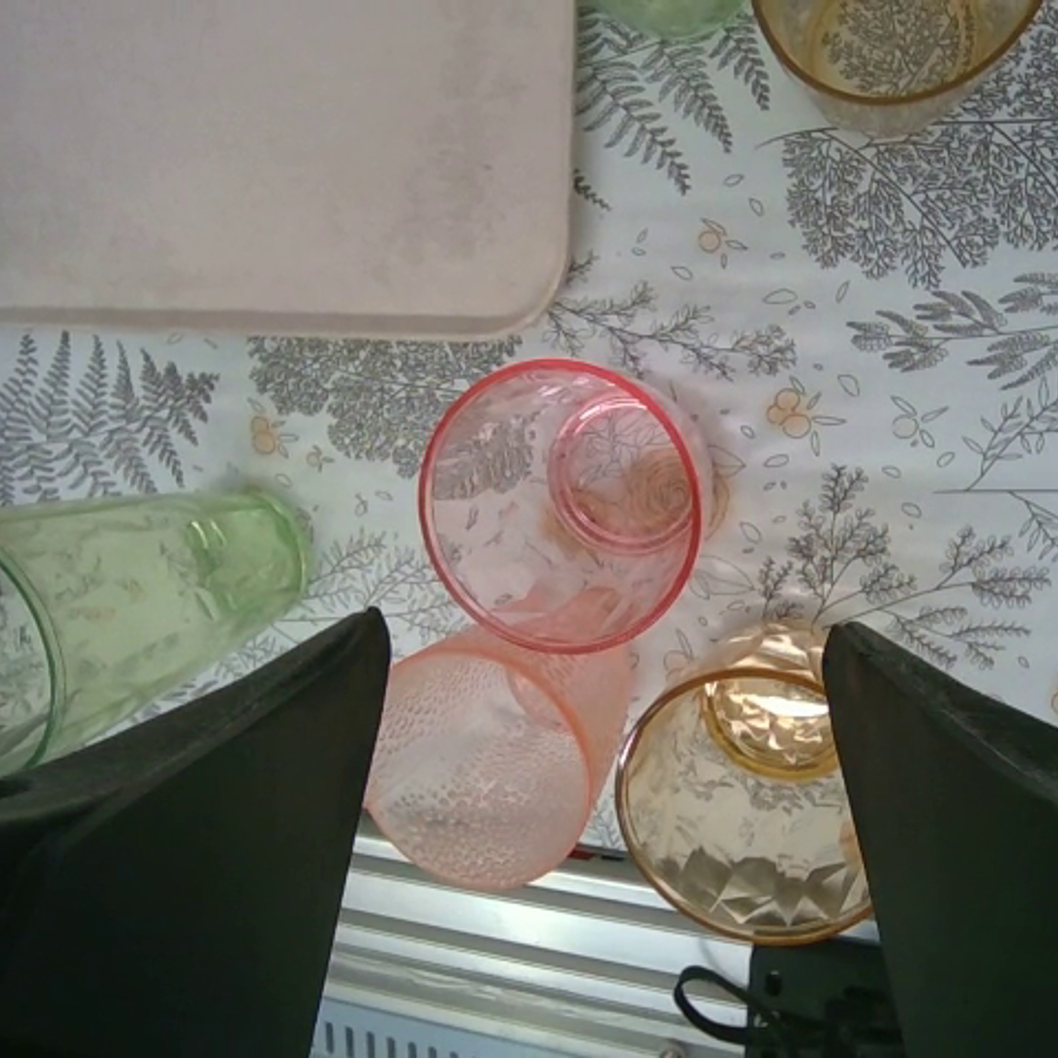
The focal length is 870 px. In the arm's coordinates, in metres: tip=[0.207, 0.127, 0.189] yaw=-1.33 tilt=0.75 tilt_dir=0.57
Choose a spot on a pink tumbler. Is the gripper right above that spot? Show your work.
Pink tumbler: pixel (563, 479)
Going straight down, the gripper lands at: (704, 544)
Gap right in the picture ≈ -0.072 m
Gap up in the picture ≈ 0.005 m
Picture right, in the arm's axes = (cos(yaw), sin(yaw)) = (cos(-1.33), sin(-1.33)) = (0.238, -0.971)
Picture up, in the arm's axes = (-sin(yaw), cos(yaw)) = (0.971, 0.238)
Move = gap right × picture right + gap up × picture up = -0.072 × (0.238, -0.971) + 0.005 × (0.971, 0.238) = (-0.012, 0.071) m
Goal = tip + move = (0.207, 0.127) + (-0.012, 0.071) = (0.195, 0.198) m
Distance to move = √((-0.012)² + 0.071²) = 0.072 m
Lined up (within 0.02 m)? 0.072 ≥ 0.02, so no
